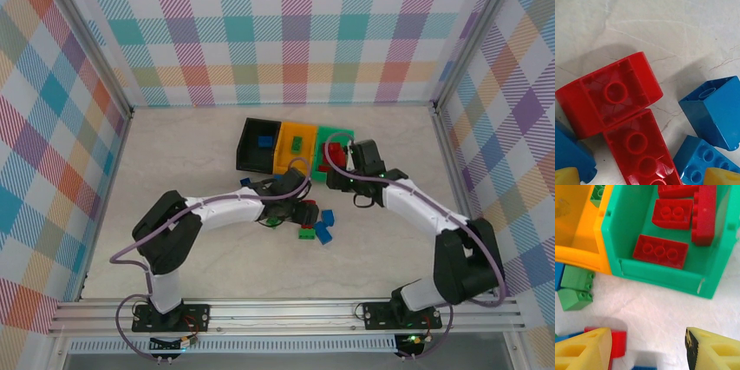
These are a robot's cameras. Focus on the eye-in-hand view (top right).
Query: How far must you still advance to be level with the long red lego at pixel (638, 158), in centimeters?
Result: 2.3 cm
